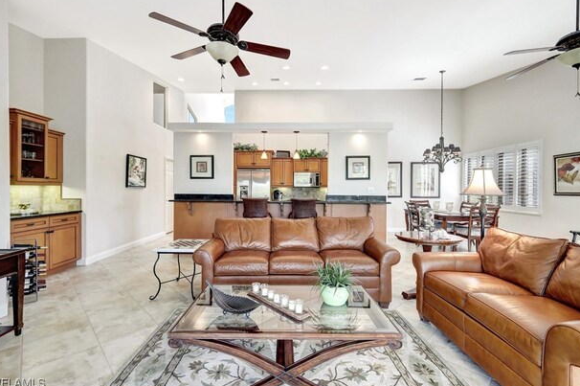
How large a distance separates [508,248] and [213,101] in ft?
37.1

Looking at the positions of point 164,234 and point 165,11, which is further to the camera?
point 164,234

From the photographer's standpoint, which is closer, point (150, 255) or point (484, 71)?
point (150, 255)

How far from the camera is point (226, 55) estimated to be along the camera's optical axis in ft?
8.80

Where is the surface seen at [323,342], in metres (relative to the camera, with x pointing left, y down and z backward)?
(-0.28, 1.29, -2.43)

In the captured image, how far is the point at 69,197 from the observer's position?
4707 mm

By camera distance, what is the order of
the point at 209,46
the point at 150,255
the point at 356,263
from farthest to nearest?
the point at 150,255, the point at 356,263, the point at 209,46

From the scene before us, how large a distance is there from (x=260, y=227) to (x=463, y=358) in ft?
7.85

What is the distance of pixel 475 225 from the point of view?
5465 millimetres

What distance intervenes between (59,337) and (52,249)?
2.23 metres

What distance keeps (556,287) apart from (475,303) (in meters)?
0.61

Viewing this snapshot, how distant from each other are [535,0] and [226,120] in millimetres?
11073

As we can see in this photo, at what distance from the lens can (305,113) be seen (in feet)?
25.9

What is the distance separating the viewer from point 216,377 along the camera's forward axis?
195 cm

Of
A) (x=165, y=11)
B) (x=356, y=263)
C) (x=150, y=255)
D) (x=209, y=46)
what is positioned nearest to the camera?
(x=209, y=46)

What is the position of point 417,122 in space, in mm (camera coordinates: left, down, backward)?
(-3564, -1982, -7861)

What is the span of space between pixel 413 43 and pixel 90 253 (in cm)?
677

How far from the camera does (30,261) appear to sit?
11.1 ft

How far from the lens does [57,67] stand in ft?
15.4

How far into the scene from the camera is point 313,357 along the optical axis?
1.67 m

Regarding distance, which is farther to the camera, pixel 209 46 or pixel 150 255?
pixel 150 255

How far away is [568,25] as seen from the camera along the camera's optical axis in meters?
4.42

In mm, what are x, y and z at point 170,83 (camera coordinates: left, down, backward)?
(3108, -2842, -7198)
